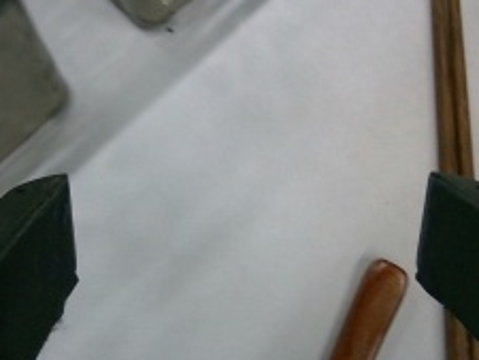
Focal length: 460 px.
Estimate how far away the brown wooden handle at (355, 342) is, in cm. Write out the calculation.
True size ≈ 1.5 cm
Edge pixels: (341, 336), (378, 353)
Size in the image = √((378 − 341)² + (353 − 336)²) = 41 px
Depth = focal length × true size / size in the image = 460 × 1.5 / 41 = 16.8 cm
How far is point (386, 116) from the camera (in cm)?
19.8
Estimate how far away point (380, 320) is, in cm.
17.5
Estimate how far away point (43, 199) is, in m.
0.087
